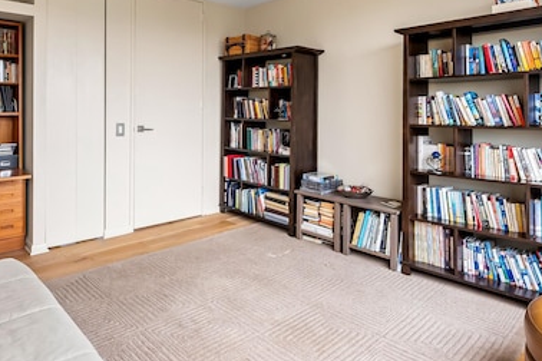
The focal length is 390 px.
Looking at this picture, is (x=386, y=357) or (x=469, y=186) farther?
(x=469, y=186)

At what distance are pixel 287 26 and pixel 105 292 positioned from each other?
3.26m

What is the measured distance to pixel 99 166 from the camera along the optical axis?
3678mm

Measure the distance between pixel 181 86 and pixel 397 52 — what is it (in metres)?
2.26

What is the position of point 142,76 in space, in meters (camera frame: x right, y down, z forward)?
(-1.33, -1.07, 3.88)

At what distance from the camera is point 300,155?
13.1 ft

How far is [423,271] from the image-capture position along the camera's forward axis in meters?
3.10

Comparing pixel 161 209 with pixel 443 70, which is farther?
pixel 161 209

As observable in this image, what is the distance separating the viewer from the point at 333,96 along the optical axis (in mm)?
3957

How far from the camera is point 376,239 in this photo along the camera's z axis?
132 inches

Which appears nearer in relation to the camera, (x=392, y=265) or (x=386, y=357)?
(x=386, y=357)

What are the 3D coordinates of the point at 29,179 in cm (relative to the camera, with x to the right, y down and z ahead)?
(-216, -1, 338)

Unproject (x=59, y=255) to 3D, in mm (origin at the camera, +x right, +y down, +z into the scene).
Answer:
(-1811, 632, 3308)

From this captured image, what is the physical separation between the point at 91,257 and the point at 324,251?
2008 millimetres

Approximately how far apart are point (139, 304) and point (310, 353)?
1112 millimetres

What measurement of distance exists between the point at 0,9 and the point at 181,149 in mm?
2097

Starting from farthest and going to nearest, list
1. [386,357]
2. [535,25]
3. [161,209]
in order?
[161,209]
[535,25]
[386,357]

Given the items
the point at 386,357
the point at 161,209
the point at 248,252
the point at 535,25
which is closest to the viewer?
the point at 386,357

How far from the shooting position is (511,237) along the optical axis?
2.65 meters

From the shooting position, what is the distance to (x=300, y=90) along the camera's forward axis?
3.90 meters

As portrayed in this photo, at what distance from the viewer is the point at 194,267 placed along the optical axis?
10.2 feet

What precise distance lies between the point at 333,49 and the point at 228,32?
4.81ft

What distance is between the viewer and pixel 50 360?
4.04ft
